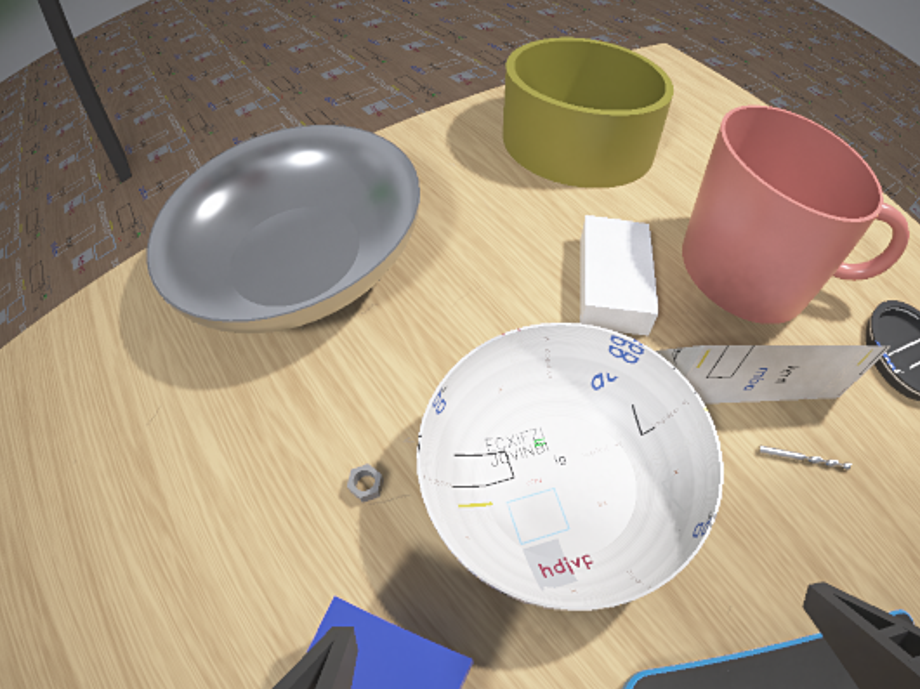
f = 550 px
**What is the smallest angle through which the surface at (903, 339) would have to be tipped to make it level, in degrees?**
About 0 degrees

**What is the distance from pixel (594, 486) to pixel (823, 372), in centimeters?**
About 12 cm

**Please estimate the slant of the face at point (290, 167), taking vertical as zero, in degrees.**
About 49 degrees

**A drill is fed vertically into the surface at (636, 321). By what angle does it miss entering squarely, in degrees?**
About 90 degrees

